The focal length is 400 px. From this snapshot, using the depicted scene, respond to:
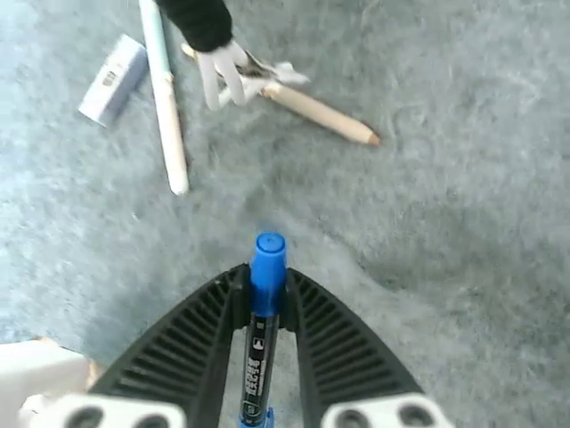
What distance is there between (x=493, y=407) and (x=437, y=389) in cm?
2.7

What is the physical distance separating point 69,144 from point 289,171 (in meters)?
0.172

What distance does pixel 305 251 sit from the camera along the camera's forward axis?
242mm

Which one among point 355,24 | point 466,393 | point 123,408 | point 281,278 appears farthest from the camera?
point 355,24

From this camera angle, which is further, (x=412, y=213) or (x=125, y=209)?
(x=125, y=209)

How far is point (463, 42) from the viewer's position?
24.4cm

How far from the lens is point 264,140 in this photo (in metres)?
0.263

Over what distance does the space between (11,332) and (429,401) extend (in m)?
0.305

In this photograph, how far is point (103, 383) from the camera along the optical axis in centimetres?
8.2

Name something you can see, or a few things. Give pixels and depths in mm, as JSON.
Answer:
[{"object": "blue marker", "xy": [264, 268], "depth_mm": 121}]

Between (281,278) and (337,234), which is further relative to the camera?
(337,234)

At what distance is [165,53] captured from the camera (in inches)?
11.48

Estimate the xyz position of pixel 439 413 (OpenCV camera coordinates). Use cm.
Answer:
(2.8, 3.8, 7.7)

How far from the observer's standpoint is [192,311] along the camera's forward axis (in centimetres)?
10.5

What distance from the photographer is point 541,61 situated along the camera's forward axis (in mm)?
231

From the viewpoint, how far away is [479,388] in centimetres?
20.6

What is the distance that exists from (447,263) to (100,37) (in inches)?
11.92

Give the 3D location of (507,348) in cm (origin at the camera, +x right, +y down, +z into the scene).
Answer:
(10.9, 6.8, 20.6)
